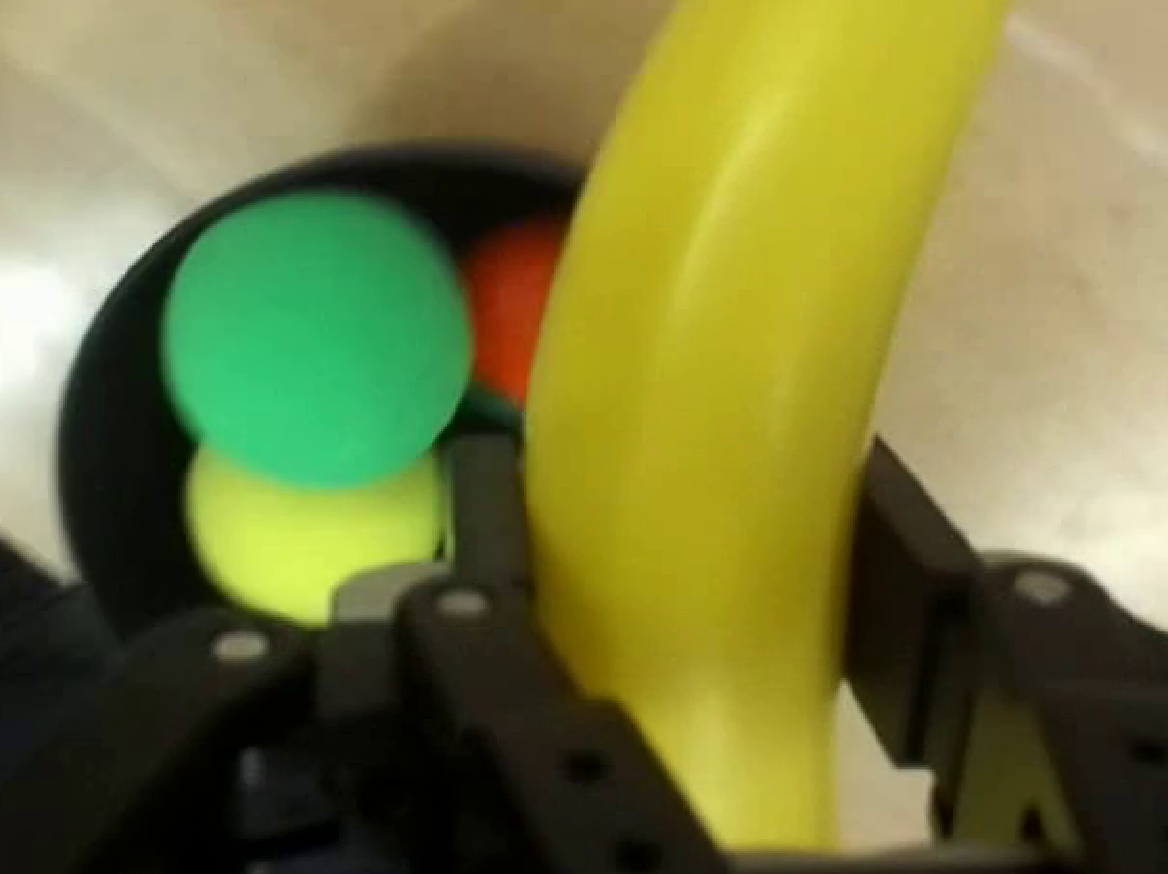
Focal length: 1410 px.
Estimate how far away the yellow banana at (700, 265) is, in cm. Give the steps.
Real span ≈ 3.5 cm
Opposite edges: (570, 230), (896, 318)
Span in pixels = √((896 - 570)² + (318 - 230)²) = 338 px
Depth = focal length · real span / span in pixels = 1410 · 3.5 / 338 = 14.6 cm
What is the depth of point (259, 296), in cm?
25.9
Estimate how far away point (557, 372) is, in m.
0.149
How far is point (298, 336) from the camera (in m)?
0.258
